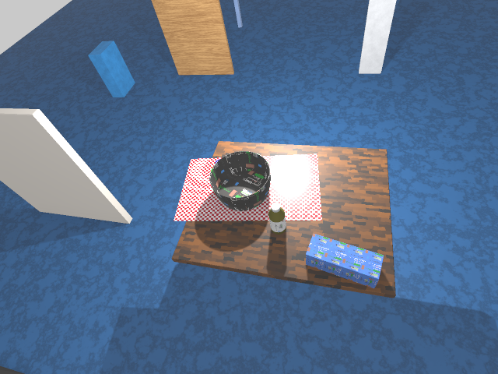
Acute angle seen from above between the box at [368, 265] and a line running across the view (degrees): 25
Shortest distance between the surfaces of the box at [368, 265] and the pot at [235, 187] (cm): 24.2
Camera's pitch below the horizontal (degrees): 51
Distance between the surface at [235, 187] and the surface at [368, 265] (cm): 58.4
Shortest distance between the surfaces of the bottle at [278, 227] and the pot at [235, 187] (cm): 8.4
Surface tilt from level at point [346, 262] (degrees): 0
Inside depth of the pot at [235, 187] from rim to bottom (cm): 10.3
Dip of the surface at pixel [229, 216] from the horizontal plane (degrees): 1
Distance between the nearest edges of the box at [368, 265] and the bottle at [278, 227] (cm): 10.8
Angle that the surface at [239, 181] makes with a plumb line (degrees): 90
